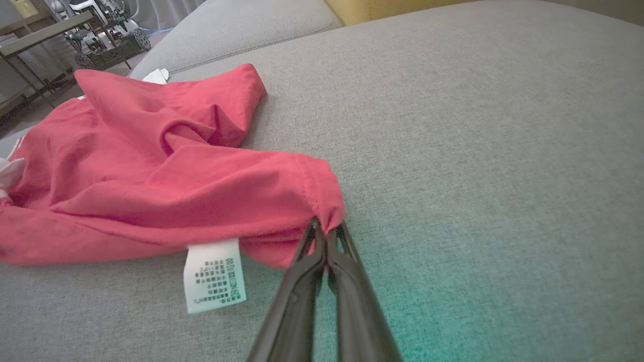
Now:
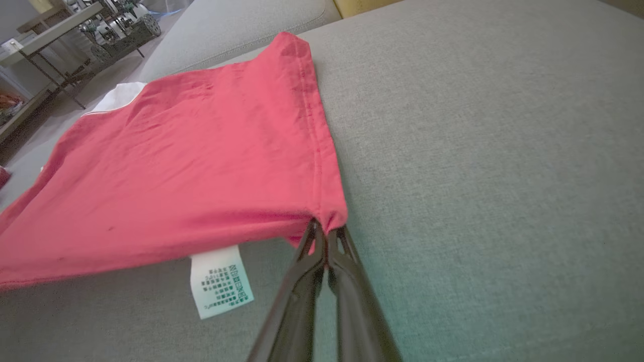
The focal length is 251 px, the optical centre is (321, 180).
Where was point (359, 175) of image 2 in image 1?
[420, 150]
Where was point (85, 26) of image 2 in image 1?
[72, 34]
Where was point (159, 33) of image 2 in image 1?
[148, 48]
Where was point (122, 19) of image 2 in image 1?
[111, 31]
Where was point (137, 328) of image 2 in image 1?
[127, 342]
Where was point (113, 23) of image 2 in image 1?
[102, 34]
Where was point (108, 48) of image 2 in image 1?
[93, 58]
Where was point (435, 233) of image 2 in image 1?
[530, 209]
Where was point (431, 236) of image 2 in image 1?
[526, 212]
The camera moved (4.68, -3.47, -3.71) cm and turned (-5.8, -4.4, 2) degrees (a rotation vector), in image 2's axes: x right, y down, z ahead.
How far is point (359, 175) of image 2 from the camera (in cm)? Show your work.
Same point in image 1: (420, 150)
Lens distortion: small
With the camera's turn undone = (420, 150) rotated by (5.8, 4.4, -2) degrees = (443, 118)
Shift in x = 443 - 359 = 84 px
Pixels from centre = 443 - 321 = 122 px
Depth = (focal length * move right - pixels from centre * move ahead) / shift = (251 * 4.68 - 122 * (-3.71)) / 84 = (1174.68 - (-452.62)) / 84 = 1627.3 / 84 = 19.4 cm
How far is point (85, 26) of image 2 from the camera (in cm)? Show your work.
Same point in image 1: (72, 34)
Lens distortion: too large to triangulate
Depth by eye: about 218.1 cm
